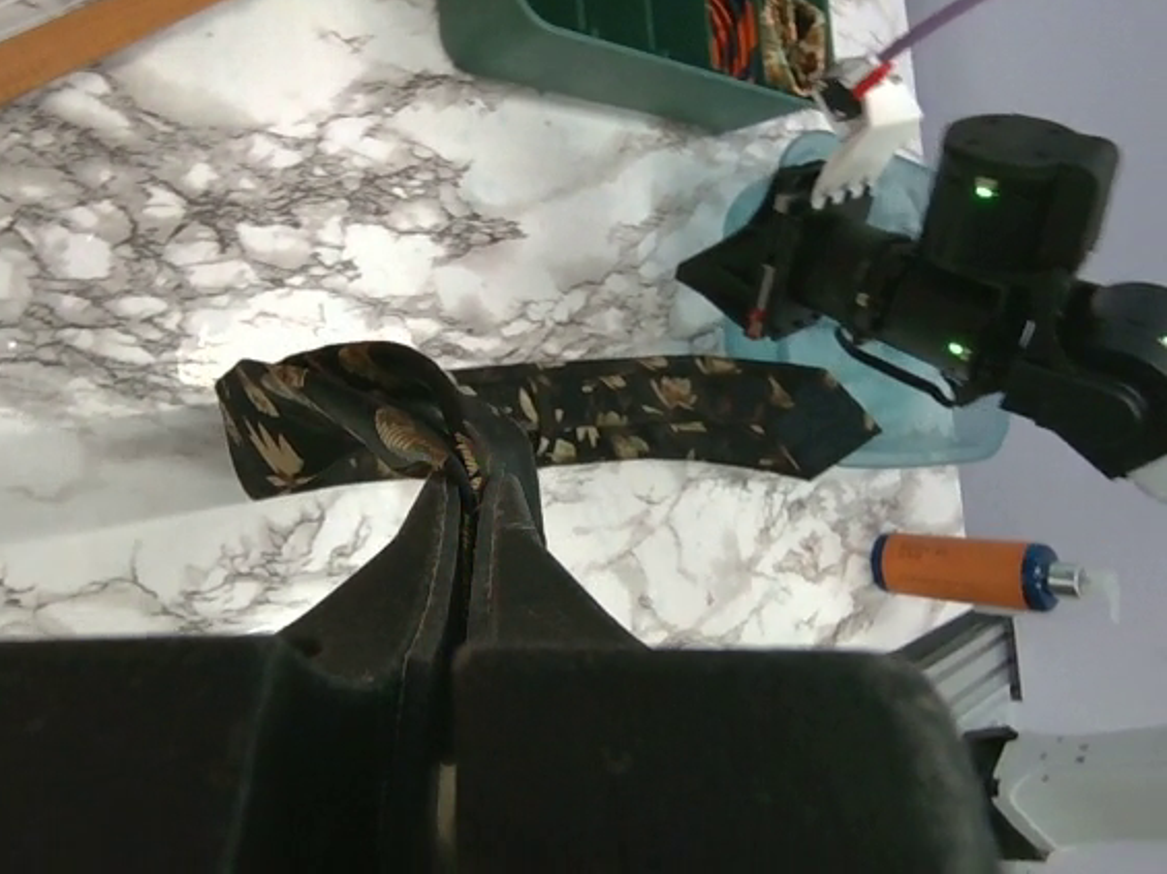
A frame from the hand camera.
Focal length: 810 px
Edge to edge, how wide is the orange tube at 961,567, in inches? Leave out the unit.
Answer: 2.2
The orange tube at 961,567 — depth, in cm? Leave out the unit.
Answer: 67.4
